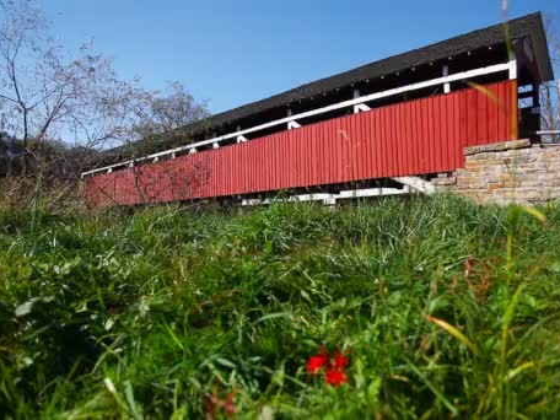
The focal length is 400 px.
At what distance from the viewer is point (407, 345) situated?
118cm

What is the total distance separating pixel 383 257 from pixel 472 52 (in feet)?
27.2

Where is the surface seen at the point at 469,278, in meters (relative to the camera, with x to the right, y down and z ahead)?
(0.91, 0.33, 1.84)

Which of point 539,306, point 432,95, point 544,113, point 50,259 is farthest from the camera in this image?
point 544,113

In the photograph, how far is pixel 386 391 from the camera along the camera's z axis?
1.00m

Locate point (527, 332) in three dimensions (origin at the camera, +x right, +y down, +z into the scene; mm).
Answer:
(725, 358, 1116)

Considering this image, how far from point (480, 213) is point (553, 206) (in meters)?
1.86

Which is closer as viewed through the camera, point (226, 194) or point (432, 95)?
point (432, 95)

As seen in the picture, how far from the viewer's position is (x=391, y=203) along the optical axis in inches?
181

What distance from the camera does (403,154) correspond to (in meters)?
9.84

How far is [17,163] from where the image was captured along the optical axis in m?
10.8

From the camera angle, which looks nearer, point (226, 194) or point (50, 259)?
point (50, 259)

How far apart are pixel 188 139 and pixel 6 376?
13.7 metres

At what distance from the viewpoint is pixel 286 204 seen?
4.25 m

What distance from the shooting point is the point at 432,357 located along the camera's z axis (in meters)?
1.15

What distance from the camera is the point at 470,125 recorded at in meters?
8.59

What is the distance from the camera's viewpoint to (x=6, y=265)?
217cm

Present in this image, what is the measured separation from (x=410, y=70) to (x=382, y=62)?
80.0 inches

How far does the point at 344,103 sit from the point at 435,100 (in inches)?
110

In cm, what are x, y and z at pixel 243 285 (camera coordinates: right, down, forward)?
(-17, 36, 191)

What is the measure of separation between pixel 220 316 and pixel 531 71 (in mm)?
12421

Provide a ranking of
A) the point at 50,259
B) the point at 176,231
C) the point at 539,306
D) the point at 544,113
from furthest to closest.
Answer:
the point at 544,113, the point at 176,231, the point at 50,259, the point at 539,306

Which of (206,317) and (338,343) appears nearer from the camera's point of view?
(338,343)
